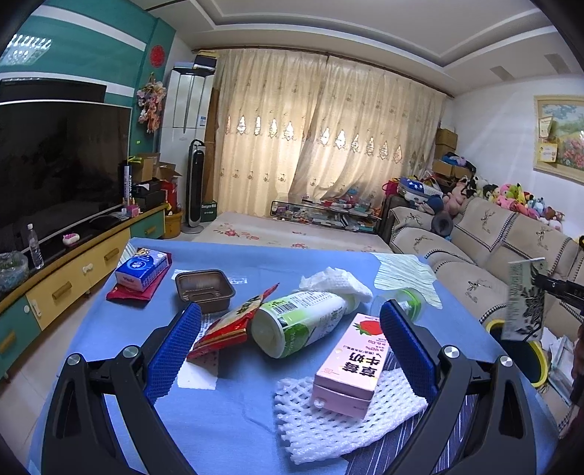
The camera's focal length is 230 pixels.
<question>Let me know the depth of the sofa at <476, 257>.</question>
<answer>~149.1 centimeters</answer>
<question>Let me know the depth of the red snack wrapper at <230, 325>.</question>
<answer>~18.8 centimeters</answer>
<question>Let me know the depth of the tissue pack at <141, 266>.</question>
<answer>~27.2 centimeters</answer>
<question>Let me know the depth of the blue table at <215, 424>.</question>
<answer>~13.5 centimeters</answer>
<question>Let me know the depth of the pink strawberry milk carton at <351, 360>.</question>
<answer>~16.7 centimeters</answer>
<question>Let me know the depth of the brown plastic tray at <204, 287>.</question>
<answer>~30.2 centimeters</answer>
